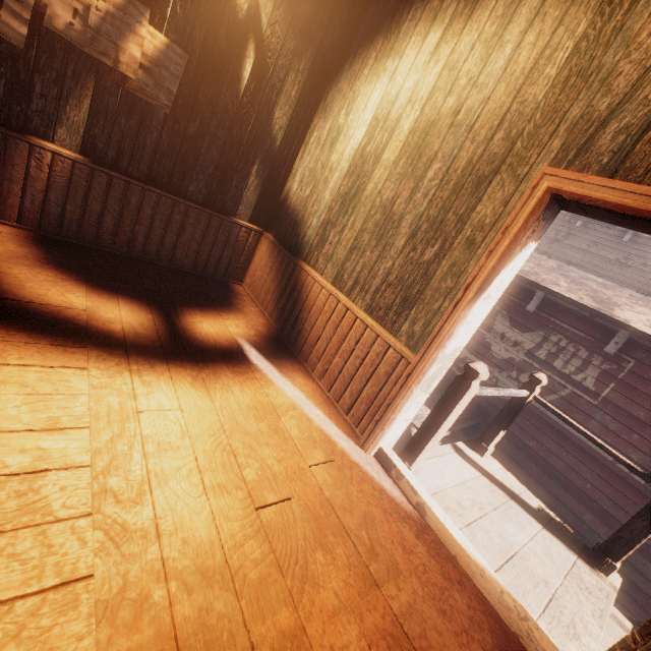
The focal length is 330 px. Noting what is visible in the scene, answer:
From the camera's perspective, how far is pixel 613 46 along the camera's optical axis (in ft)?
6.15

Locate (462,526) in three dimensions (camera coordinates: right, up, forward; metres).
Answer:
(1.10, -1.61, 2.61)

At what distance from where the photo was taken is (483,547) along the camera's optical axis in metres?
2.51

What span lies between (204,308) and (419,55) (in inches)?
125

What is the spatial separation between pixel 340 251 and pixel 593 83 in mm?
2122

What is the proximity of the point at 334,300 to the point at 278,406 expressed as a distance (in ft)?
3.89

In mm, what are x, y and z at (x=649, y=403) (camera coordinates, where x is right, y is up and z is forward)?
(5571, -1338, 5598)

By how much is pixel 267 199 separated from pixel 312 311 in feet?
6.08

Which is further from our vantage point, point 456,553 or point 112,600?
point 456,553

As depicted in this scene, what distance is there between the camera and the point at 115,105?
10.1ft

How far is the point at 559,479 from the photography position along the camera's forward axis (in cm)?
634

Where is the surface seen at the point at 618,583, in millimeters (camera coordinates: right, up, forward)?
(2647, -2326, 2936)

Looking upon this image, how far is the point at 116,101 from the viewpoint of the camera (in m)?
3.06

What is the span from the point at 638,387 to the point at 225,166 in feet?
24.8

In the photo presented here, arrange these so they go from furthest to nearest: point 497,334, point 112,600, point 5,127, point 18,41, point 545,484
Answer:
point 497,334 > point 545,484 > point 5,127 > point 18,41 > point 112,600

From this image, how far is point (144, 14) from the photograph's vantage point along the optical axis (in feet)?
9.37

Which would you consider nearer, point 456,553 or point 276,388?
point 456,553

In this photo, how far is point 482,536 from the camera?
2.62 metres

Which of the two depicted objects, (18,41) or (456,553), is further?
(18,41)

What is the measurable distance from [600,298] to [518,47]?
20.8 ft

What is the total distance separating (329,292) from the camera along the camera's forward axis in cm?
331

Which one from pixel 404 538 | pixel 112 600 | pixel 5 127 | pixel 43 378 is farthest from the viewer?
pixel 5 127

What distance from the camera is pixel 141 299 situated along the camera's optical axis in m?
3.08
